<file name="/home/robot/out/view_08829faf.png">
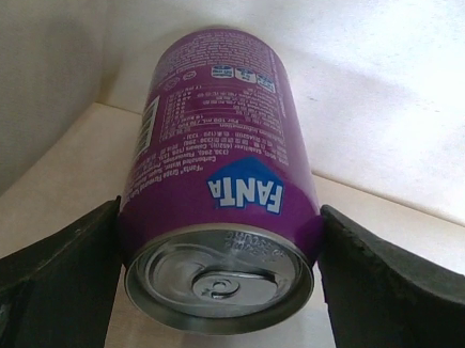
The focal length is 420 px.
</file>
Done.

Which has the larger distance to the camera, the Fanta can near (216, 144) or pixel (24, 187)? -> pixel (24, 187)
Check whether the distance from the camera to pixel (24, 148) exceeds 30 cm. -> Nope
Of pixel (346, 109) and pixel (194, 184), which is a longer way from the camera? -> pixel (346, 109)
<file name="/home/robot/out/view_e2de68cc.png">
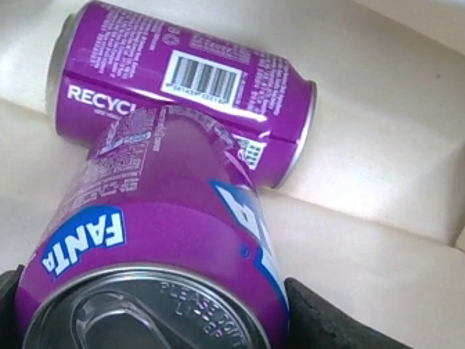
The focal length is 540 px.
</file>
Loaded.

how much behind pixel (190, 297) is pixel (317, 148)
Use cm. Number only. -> 19.3
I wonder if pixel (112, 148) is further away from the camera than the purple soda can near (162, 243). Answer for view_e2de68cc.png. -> Yep
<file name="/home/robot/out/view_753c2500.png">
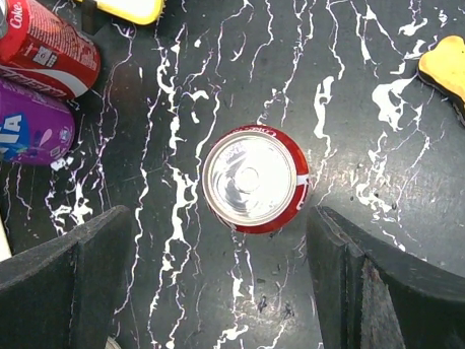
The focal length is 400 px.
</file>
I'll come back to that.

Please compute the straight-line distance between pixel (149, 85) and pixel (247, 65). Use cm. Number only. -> 9.2
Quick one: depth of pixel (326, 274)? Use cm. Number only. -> 12.2
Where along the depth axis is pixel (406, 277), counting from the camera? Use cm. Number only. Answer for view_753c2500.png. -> 8.0
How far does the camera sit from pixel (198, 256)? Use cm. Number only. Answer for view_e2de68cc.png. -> 10.6
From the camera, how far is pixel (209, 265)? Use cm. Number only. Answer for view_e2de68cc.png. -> 10.6
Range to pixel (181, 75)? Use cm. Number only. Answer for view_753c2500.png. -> 36.1
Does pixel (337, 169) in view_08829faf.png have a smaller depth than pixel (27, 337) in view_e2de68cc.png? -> Nope
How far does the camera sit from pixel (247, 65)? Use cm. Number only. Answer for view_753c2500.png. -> 34.8
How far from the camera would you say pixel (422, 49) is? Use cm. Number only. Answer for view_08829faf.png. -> 18.6
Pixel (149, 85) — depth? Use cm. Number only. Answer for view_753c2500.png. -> 36.8
